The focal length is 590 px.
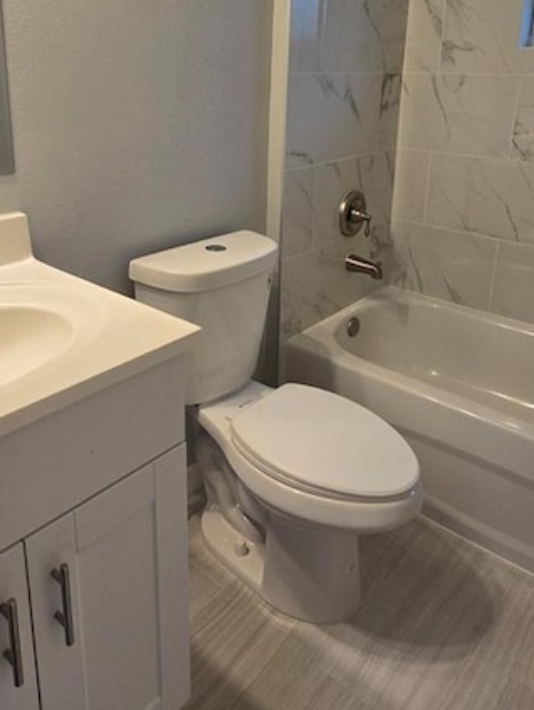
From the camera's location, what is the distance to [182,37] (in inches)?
50.8

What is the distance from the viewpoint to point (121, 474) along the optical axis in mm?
906

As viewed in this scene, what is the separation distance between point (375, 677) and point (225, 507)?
51 cm

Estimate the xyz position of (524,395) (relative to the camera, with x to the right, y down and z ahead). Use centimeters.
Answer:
(89, 10, 219)

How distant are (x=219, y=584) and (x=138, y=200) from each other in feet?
3.33

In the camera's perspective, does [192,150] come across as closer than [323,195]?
Yes

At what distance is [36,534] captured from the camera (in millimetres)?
817

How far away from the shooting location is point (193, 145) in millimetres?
1449

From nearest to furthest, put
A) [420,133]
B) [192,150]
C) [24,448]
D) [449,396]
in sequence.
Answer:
[24,448] → [192,150] → [449,396] → [420,133]

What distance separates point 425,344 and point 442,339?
67 millimetres

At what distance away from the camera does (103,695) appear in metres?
1.04

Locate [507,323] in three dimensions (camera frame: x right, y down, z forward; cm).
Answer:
(85, -14, 216)

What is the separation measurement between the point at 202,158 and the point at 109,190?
1.01 ft

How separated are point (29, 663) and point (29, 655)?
0.04ft

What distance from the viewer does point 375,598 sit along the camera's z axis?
1.68m

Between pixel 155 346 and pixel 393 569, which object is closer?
pixel 155 346

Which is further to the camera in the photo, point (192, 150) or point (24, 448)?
point (192, 150)

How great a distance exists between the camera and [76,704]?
0.99 m

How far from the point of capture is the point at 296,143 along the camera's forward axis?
169 centimetres

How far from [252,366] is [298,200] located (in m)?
0.54

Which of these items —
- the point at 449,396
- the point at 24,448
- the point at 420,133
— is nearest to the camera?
the point at 24,448

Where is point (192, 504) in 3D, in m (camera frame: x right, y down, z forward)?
(-0.23, 0.41, 1.90)

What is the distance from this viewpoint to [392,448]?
142 centimetres
